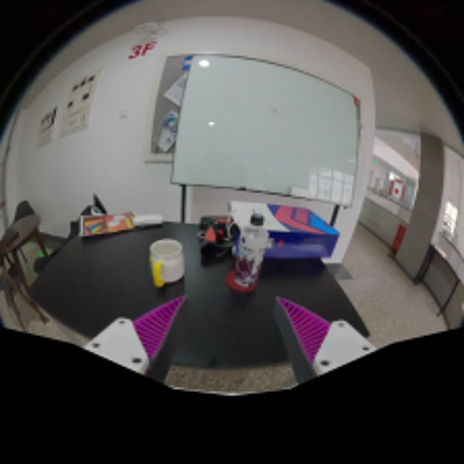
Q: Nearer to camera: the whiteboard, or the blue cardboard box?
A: The blue cardboard box
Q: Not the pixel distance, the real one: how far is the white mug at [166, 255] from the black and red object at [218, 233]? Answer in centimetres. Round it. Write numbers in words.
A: Twenty-eight centimetres
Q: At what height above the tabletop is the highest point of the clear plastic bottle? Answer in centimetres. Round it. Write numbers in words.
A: Eighteen centimetres
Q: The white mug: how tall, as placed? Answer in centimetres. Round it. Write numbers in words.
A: Nine centimetres
